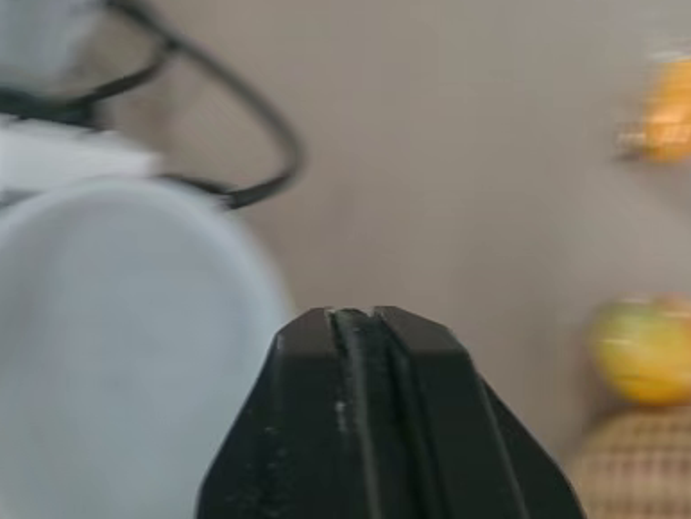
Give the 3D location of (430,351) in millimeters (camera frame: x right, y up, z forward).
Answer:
(9, -10, 75)

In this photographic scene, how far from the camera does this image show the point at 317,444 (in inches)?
2.51

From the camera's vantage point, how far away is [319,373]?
0.072 meters

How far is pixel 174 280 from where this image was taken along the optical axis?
130 mm

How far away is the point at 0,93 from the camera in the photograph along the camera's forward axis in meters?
0.222

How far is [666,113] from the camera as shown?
50.2 centimetres

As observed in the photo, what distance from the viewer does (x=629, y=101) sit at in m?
0.541

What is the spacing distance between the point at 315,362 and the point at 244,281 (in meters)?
0.059

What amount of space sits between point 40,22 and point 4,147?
6.6cm

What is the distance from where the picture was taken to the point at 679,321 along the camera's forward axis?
0.420 meters

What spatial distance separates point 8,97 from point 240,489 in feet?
0.665

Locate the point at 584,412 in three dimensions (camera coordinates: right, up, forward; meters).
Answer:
(0.141, -0.091, 0.424)

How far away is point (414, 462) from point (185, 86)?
0.933 feet

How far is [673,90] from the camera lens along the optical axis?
50.7cm

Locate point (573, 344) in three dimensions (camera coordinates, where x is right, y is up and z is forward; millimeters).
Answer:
(137, -52, 433)

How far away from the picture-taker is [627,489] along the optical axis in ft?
1.215
